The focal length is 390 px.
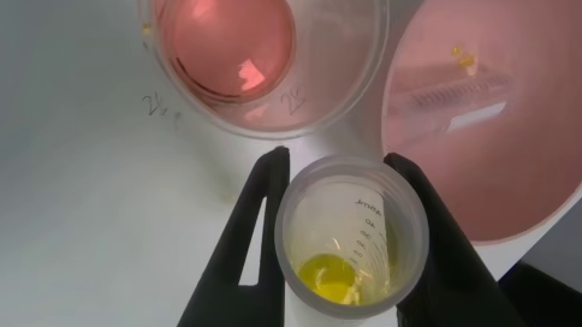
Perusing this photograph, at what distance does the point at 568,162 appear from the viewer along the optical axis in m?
0.225

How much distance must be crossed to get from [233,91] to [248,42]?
0.093 feet

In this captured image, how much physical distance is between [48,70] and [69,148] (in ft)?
0.133

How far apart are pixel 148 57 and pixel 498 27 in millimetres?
205

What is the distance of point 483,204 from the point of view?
0.235 meters

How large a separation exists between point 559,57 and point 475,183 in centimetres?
8.8

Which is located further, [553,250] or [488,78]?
[553,250]

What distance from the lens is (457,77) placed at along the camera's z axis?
254 mm

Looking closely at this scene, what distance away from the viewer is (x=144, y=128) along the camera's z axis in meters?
0.220

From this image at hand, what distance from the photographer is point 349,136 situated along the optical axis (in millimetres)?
254

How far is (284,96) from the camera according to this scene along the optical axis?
0.237m

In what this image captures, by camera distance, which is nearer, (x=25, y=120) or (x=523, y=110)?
(x=25, y=120)

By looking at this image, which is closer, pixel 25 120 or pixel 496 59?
pixel 25 120

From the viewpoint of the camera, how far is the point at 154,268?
9.42 inches

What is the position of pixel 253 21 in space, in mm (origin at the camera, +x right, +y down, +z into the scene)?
(-21, -79, 222)

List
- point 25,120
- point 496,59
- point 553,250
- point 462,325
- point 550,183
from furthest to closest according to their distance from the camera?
point 553,250 → point 496,59 → point 550,183 → point 25,120 → point 462,325

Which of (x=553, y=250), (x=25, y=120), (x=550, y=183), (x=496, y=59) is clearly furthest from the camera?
(x=553, y=250)

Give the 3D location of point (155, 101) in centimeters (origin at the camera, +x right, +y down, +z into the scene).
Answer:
(-7.4, -3.4, 21.9)

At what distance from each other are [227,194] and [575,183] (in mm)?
205

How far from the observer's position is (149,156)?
224 mm

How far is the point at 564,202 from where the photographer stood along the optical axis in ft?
0.712

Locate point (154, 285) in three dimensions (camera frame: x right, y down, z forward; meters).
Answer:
(-0.085, 0.076, 0.242)

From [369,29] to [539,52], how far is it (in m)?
0.103
